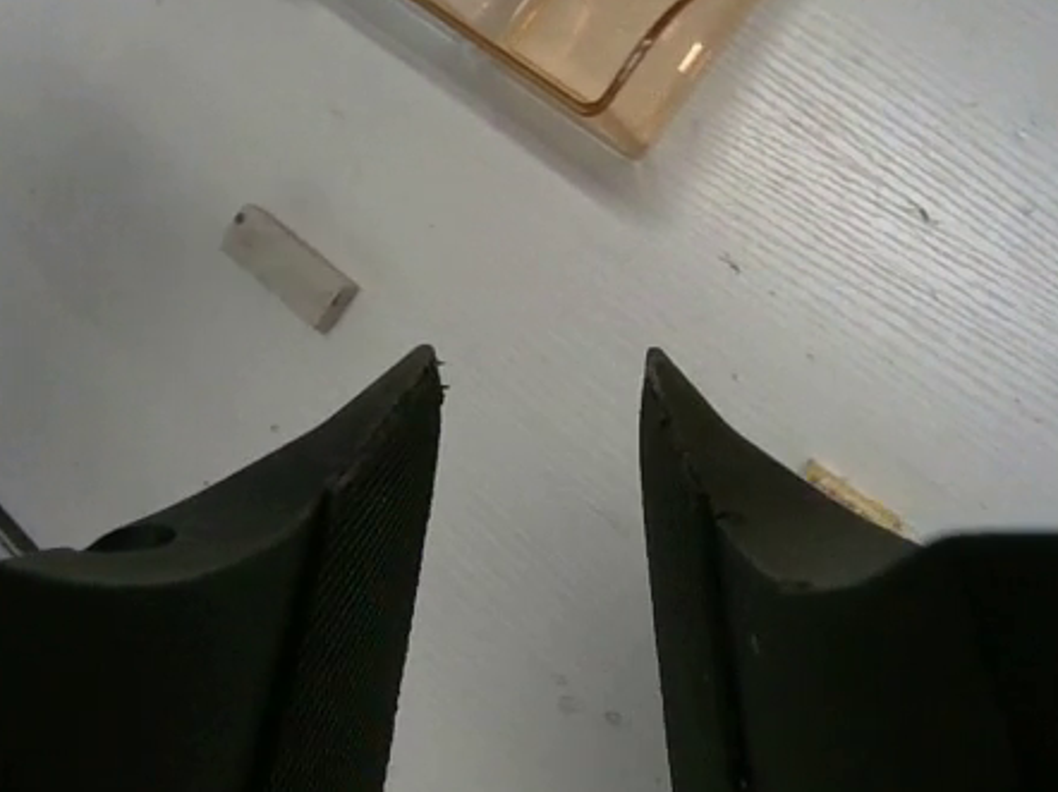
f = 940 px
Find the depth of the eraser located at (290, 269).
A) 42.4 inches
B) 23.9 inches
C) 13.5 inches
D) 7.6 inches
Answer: C
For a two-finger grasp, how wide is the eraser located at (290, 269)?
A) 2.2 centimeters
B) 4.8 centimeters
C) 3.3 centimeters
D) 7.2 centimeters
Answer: A
